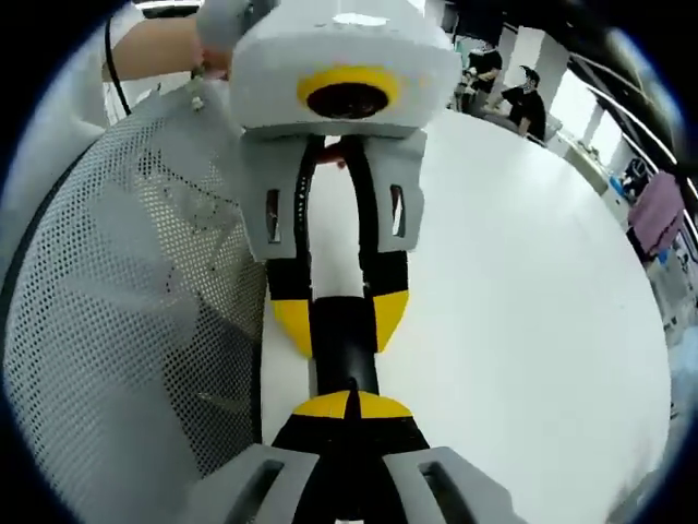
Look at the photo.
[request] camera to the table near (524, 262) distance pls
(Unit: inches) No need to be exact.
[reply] 8 in
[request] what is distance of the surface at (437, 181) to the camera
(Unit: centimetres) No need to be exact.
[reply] 27 cm
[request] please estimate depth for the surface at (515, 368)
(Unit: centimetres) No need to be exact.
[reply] 15 cm
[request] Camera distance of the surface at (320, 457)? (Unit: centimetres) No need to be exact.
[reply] 5 cm
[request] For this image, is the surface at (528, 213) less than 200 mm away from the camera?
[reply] no
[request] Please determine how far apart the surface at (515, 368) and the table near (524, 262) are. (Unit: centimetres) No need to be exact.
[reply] 13 cm
